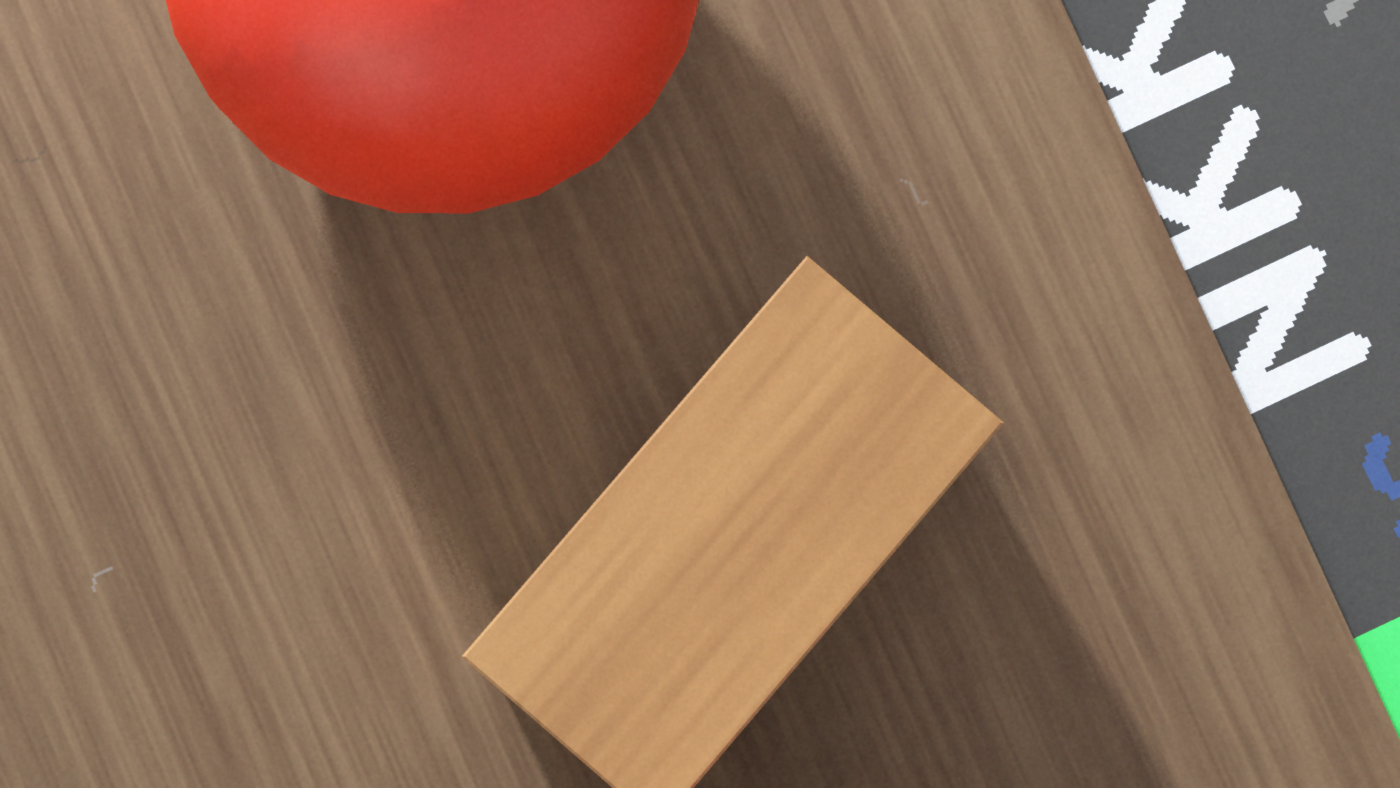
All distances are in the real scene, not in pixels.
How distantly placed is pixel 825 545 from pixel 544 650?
0.113 feet

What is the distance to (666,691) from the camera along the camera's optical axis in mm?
350

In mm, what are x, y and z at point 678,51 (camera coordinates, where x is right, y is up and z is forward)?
(-3, 41, 369)

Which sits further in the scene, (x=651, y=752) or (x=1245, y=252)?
(x=1245, y=252)

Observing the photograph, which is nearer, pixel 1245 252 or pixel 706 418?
pixel 706 418

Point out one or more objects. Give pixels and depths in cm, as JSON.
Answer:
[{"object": "block", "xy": [733, 538], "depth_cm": 35.1}]

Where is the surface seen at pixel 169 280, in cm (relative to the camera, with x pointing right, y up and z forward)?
(-6.9, 1.5, 39.9)

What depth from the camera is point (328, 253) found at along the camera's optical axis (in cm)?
40.0

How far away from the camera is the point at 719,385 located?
35.3 cm

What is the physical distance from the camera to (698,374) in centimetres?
39.8

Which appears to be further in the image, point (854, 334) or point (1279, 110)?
point (1279, 110)

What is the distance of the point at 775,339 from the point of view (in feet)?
1.160

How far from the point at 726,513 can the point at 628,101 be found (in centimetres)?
5.1

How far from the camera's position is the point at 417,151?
13.93 inches

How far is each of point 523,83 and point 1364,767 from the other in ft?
0.466

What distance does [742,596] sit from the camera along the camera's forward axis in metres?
0.351

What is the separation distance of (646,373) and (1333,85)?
3.90 inches

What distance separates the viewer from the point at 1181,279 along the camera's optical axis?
399mm
